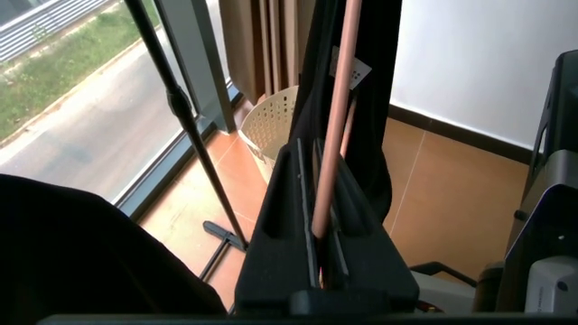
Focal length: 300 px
how far is pixel (536, 174) from pixel (493, 145) in real life
Give it in m. Format: JSON
Answer:
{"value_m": 1.24}
Is pixel (419, 257) nearer to the camera than pixel (454, 138), or the other way round? Format: JSON
Answer:
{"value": "pixel (419, 257)"}
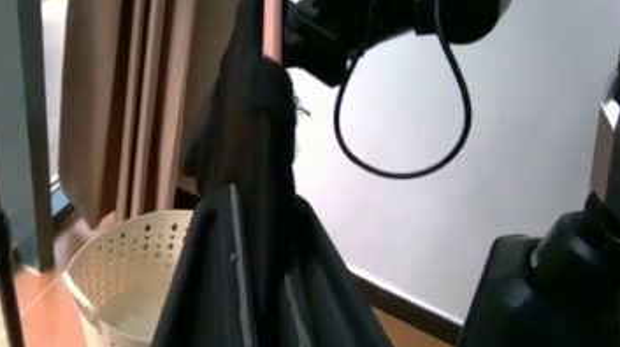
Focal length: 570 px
how far is pixel (417, 298) from pixel (164, 267) in real life
Give it in m. Format: JSON
Answer:
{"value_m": 0.76}
Is pixel (417, 298) nearer to the camera than pixel (504, 158), or the other way round? Format: JSON
Answer:
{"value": "pixel (504, 158)"}
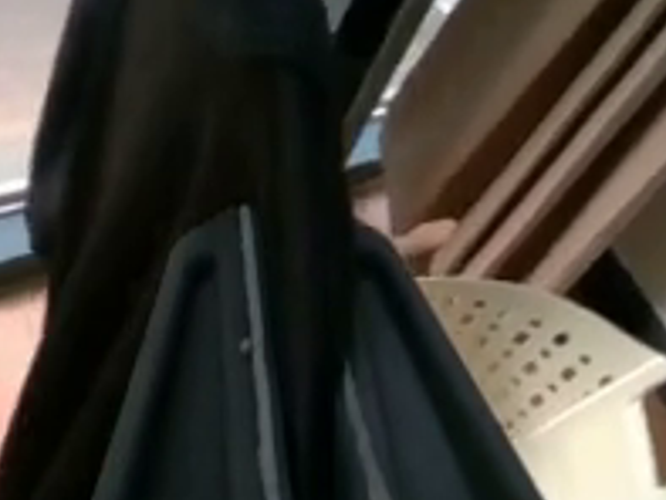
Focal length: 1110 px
how far is pixel (623, 52) from pixel (579, 204) in real life
Give it in m. Format: JSON
Answer:
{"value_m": 0.24}
